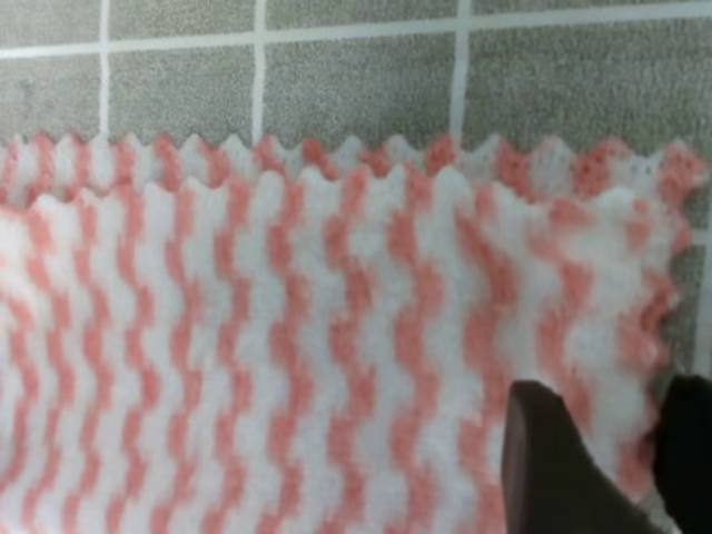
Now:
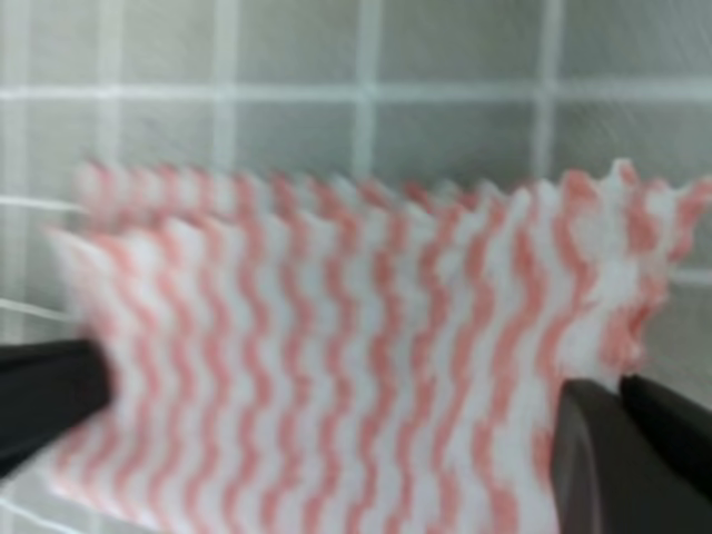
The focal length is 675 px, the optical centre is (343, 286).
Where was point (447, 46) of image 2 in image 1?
out of view
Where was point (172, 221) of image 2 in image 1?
[43, 197]
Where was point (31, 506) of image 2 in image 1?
out of view
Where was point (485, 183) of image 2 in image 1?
[395, 139]
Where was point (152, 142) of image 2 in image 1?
[28, 109]
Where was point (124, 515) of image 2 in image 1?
out of view
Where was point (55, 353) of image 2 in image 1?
out of view
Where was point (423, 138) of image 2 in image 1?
[326, 88]
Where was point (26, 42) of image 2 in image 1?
out of view
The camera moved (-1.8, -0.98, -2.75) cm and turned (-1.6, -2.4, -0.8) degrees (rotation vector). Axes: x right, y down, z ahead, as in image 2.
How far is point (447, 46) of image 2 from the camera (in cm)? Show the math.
Match in image 1: out of view, so can't triangulate
Depth by eye: about 17.6 cm
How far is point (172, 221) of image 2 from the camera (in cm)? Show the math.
Match in image 1: (43, 197)
Lens distortion: small
Corrected for the turn = (43, 197) rotated by (1.6, 2.4, 0.8) degrees = (76, 176)
Shift in x = 76 - 172 = -96 px
Pixels from centre = 76 - 343 = -267 px
Depth = (focal length * move right - pixels from centre * move ahead) / shift = (675 * (-1.8) - (-267) * (-2.75)) / (-96) = (-1215 - 734.25) / (-96) = -1949.25 / (-96) = 20.3 cm
